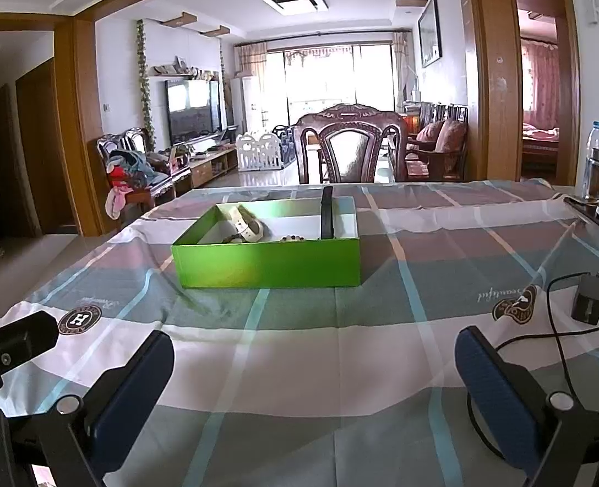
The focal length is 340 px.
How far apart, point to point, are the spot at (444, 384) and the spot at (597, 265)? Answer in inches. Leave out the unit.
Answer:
15.9
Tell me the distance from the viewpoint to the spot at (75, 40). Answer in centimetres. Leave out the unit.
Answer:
237.4
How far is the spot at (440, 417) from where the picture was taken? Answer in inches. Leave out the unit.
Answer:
9.8
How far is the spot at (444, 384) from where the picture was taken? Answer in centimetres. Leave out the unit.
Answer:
28.5
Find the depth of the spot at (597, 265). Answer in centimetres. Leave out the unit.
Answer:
41.2
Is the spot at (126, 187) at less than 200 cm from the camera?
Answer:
no
